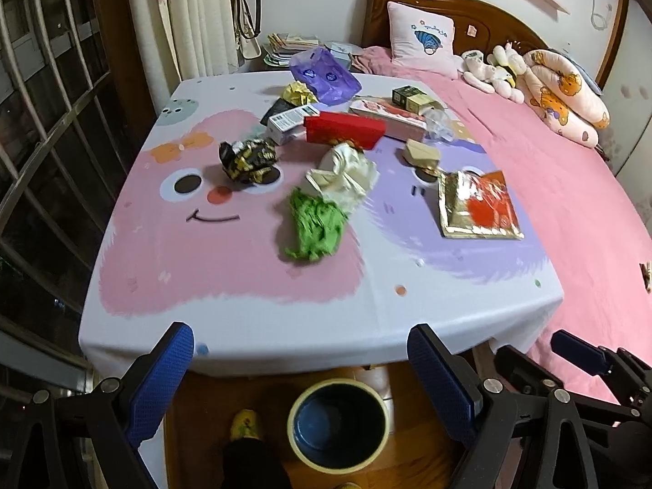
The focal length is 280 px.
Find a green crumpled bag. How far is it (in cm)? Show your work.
Position in the image: (317, 227)
Opposite edges: (293, 223), (340, 240)
Size in pixels = sqrt((340 - 293)^2 + (240 - 223)^2) = 50 px
Physical size ≈ 5.3 cm
Depth = focal length * physical size / size in pixels = 280 * 5.3 / 50 = 29.7 cm
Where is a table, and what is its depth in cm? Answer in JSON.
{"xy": [242, 341], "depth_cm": 25.6}
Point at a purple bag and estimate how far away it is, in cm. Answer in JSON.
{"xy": [325, 74], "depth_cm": 49.0}
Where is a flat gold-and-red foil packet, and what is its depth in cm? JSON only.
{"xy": [479, 206], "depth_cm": 33.5}
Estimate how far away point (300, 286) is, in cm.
29.1
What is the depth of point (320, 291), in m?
0.288
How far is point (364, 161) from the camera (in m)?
0.327
